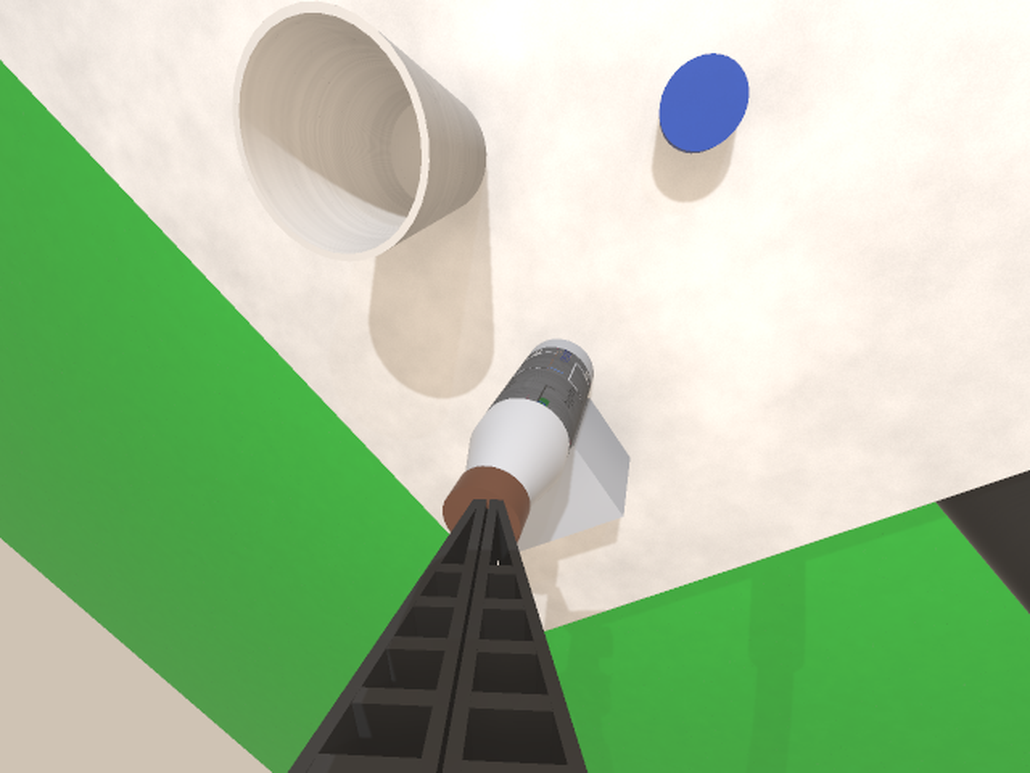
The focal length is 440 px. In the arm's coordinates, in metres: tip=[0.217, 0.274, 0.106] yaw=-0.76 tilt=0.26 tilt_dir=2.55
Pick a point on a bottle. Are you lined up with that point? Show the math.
Bottle: pixel (525, 434)
Spot straight below the gripper: (587, 325)
Gap right in the picture ≈ -0.008 m
Gap up in the picture ≈ -0.013 m
Picture right, in the arm's axes = (cos(yaw), sin(yaw)) = (cos(-0.76), sin(-0.76)) = (0.725, -0.689)
Picture up, in the arm's axes = (-sin(yaw), cos(yaw)) = (0.689, 0.725)
Move = gap right * picture right + gap up * picture up = -0.008 * (0.725, -0.689) + (-0.013) * (0.689, 0.725) = (-0.015, -0.004) m
Target = tip + move = (0.217, 0.274) + (-0.015, -0.004) = (0.202, 0.270) m
Distance to move = sqrt((-0.015)^2 + (-0.004)^2) = 0.016 m
Lined up (within 0.02 m)? 0.016 < 0.02, so yes
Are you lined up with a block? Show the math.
Block: pixel (581, 485)
Spot straight below the gripper: (587, 325)
Gap right in the picture ≈ 0.011 m
Gap up in the picture ≈ -0.071 m
Picture right, in the arm's axes = (cos(yaw), sin(yaw)) = (cos(-0.76), sin(-0.76)) = (0.725, -0.689)
Picture up, in the arm's axes = (-sin(yaw), cos(yaw)) = (0.689, 0.725)
Move = gap right * picture right + gap up * picture up = 0.011 * (0.725, -0.689) + (-0.071) * (0.689, 0.725) = (-0.041, -0.059) m
Target = tip + move = (0.217, 0.274) + (-0.041, -0.059) = (0.176, 0.215) m
Distance to move = sqrt((-0.041)^2 + (-0.059)^2) = 0.072 m
Lined up (within 0.02 m)? 0.072 >= 0.02, so no
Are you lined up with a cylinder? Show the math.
Cylinder: pixel (704, 103)
Spot straight below the gripper: (587, 325)
Gap right in the picture ≈ 0.045 m
Gap up in the picture ≈ 0.108 m
Picture right, in the arm's axes = (cos(yaw), sin(yaw)) = (cos(-0.76), sin(-0.76)) = (0.725, -0.689)
Picture up, in the arm's axes = (-sin(yaw), cos(yaw)) = (0.689, 0.725)
Move = gap right * picture right + gap up * picture up = 0.045 * (0.725, -0.689) + 0.108 * (0.689, 0.725) = (0.107, 0.047) m
Target = tip + move = (0.217, 0.274) + (0.107, 0.047) = (0.324, 0.321) m
Distance to move = sqrt(0.107^2 + 0.047^2) = 0.117 m
Lined up (within 0.02 m)? 0.117 >= 0.02, so no
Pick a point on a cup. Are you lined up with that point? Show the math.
Cup: pixel (350, 134)
Spot straight below the gripper: (587, 325)
Gap right in the picture ≈ -0.119 m
Gap up in the picture ≈ 0.099 m
Picture right, in the arm's axes = (cos(yaw), sin(yaw)) = (cos(-0.76), sin(-0.76)) = (0.725, -0.689)
Picture up, in the arm's axes = (-sin(yaw), cos(yaw)) = (0.689, 0.725)
Move = gap right * picture right + gap up * picture up = -0.119 * (0.725, -0.689) + 0.099 * (0.689, 0.725) = (-0.018, 0.154) m
Target = tip + move = (0.217, 0.274) + (-0.018, 0.154) = (0.199, 0.428) m
Distance to move = sqrt((-0.018)^2 + 0.154^2) = 0.155 m
Lined up (within 0.02 m)? 0.155 >= 0.02, so no
